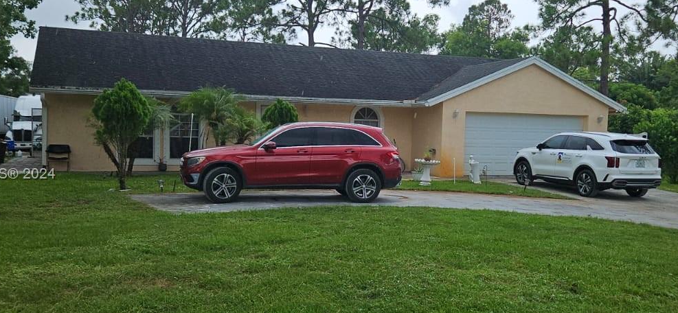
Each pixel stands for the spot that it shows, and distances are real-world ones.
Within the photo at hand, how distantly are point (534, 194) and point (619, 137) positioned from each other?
8.06 feet

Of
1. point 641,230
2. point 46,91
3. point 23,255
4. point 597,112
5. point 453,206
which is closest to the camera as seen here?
point 23,255

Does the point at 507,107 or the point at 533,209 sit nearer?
the point at 533,209

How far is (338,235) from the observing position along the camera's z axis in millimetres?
7663

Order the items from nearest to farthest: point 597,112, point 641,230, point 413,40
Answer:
point 641,230, point 597,112, point 413,40

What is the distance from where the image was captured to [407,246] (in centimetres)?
690

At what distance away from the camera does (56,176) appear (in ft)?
53.2

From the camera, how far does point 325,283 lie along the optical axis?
5.29 m

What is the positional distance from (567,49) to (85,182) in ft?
67.1

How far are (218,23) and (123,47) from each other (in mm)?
19797

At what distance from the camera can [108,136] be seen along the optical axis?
1394cm

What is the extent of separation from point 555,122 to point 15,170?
16.5 meters

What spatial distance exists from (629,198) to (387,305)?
40.1ft

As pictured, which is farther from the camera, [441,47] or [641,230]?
[441,47]

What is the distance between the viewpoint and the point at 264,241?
23.9ft

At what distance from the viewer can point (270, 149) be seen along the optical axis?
39.2ft

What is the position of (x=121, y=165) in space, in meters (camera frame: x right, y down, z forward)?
(-4.62, 0.19, 13.44)

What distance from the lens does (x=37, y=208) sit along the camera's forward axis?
34.0 feet

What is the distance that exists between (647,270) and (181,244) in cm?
504

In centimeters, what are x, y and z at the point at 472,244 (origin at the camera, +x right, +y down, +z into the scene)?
(158, 104, 709)

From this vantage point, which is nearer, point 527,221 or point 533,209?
point 527,221

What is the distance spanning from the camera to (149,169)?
62.2ft

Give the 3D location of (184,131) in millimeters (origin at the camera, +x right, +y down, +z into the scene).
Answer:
(-4744, -765, 19363)
